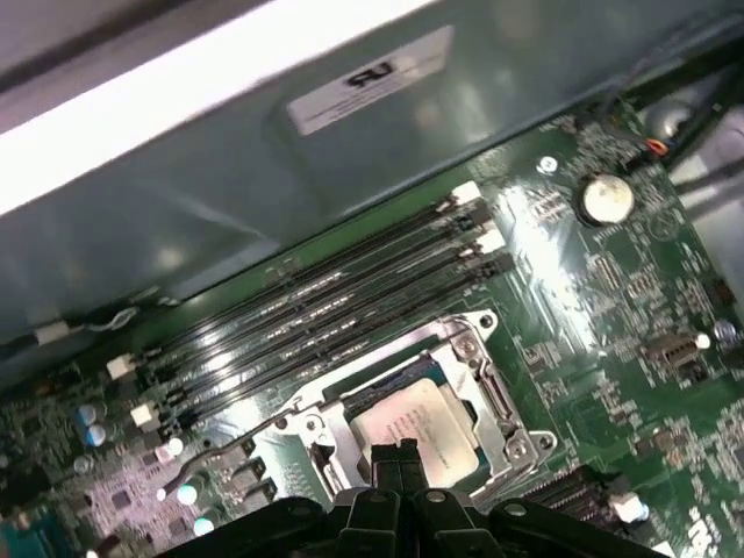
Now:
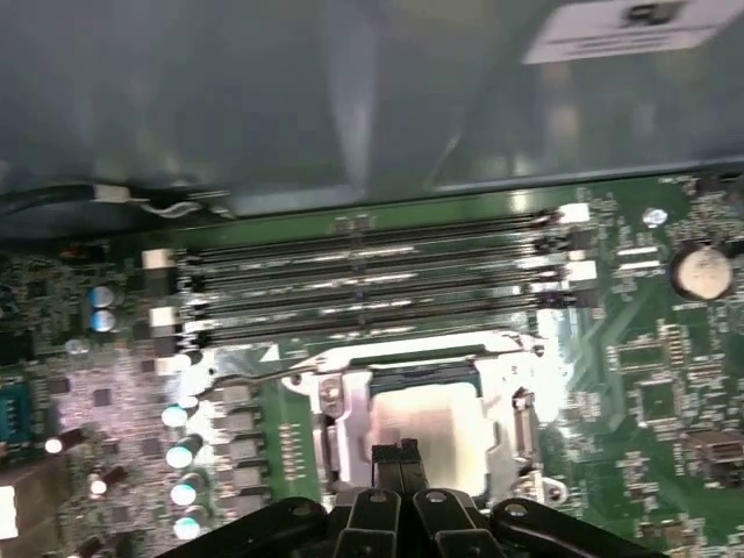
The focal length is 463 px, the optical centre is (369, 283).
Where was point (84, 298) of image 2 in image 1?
[75, 419]
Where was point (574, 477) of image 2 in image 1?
[558, 421]
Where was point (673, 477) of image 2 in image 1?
[647, 389]
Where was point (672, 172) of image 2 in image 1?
[549, 118]
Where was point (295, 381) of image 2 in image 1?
[282, 426]
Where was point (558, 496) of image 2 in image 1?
[550, 444]
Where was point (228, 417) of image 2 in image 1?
[234, 479]
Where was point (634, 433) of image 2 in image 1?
[597, 363]
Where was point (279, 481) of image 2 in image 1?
hidden
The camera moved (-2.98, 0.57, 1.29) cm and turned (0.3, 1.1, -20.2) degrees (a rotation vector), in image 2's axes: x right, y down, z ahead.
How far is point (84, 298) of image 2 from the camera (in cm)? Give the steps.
In image 1: (75, 419)
Lens distortion: small
With the camera's turn undone = (75, 419) rotated by (-0.3, -1.1, 20.2) degrees = (32, 310)
Shift in x = 32 - 84 = -52 px
Pixels from centre = 32 - 369 = -337 px
Depth = (focal length * move right - pixels from centre * move ahead) / shift = (463 * (-2.98) - (-337) * 1.29) / (-52) = (-1379.74 - (-434.73)) / (-52) = -945.01 / (-52) = 18.2 cm
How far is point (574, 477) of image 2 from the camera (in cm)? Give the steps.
In image 1: (558, 421)
Lens distortion: small
With the camera's turn undone = (558, 421) rotated by (-0.3, -1.1, 20.2) degrees = (489, 478)
Shift in x = 489 - 574 = -85 px
Pixels from centre = 489 - 369 = 120 px
Depth = (focal length * move right - pixels from centre * move ahead) / shift = (463 * (-2.98) - 120 * 1.29) / (-85) = (-1379.74 - 154.8) / (-85) = -1534.54 / (-85) = 18.1 cm
